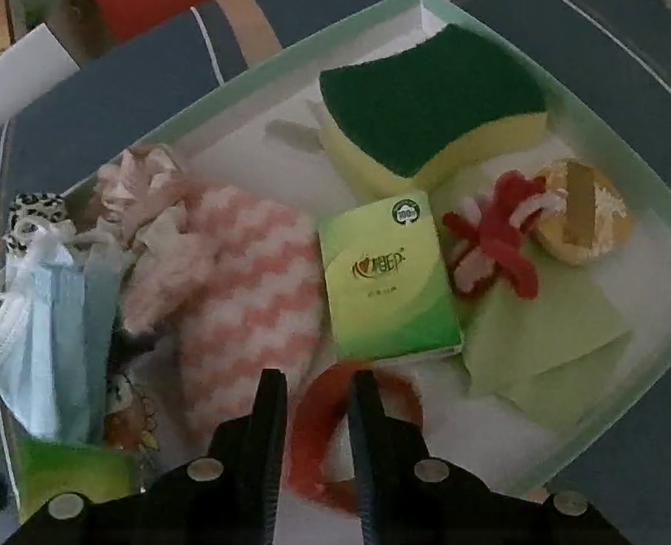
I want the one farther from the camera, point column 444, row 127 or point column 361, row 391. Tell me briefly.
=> Point column 444, row 127, it's more distant.
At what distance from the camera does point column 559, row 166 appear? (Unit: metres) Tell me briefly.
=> About 0.189 m.
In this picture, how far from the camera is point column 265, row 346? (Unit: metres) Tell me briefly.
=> The camera is 0.181 m from point column 265, row 346.
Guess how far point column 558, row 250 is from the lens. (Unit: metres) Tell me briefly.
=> About 0.176 m.
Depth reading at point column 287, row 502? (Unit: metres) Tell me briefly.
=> 0.174 m or so.
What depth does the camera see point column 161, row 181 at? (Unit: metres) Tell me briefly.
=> Roughly 0.193 m.
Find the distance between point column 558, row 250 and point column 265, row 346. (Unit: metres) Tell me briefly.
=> Estimated: 0.128 m.
